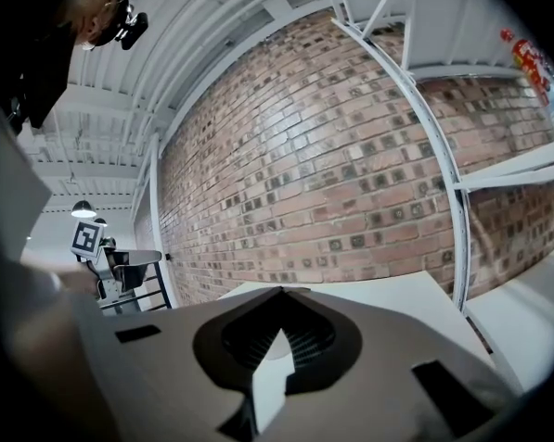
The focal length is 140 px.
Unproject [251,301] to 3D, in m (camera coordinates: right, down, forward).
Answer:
(-0.016, 0.050, 0.079)

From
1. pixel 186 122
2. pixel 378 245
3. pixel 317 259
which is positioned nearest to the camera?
pixel 378 245

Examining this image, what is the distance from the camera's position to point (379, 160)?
37.9cm

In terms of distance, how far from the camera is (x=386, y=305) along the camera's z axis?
27.5 cm

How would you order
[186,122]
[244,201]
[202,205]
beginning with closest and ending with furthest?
[244,201]
[202,205]
[186,122]

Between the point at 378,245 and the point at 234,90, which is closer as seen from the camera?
the point at 378,245

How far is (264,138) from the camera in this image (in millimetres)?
614

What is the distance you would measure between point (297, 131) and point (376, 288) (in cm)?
66.0

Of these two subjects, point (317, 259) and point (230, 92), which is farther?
point (230, 92)

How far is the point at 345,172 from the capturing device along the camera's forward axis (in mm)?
445

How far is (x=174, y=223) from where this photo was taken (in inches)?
50.64

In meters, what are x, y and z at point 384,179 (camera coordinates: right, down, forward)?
(0.353, -0.136, 0.378)

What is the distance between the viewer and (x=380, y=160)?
378mm

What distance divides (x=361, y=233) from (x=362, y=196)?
127 millimetres

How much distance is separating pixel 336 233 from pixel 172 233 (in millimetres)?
1645

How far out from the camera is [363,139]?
0.40 meters

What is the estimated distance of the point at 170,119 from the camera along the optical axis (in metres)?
1.44

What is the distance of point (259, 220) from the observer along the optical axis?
2.181 ft

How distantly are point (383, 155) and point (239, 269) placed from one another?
856 mm

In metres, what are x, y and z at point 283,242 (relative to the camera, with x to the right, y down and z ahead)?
(0.028, 0.093, 0.603)

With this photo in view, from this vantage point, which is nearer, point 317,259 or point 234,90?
point 317,259

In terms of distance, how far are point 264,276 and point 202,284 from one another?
2.373 ft

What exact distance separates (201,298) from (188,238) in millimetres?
561
